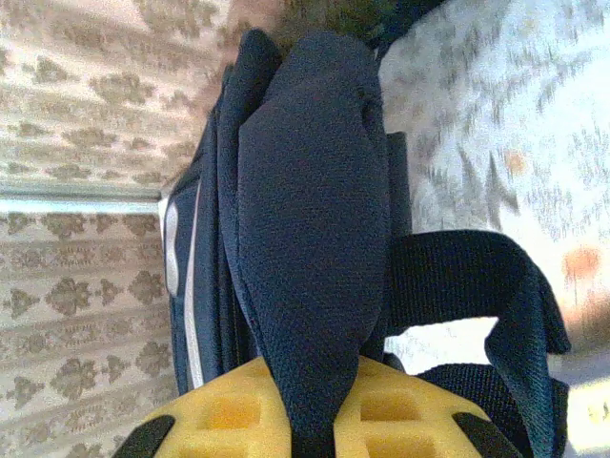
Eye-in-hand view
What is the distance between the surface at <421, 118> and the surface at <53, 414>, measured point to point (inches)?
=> 28.2 in
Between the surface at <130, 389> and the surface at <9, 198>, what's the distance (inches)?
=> 15.6 in
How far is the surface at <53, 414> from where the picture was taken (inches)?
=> 24.0 in
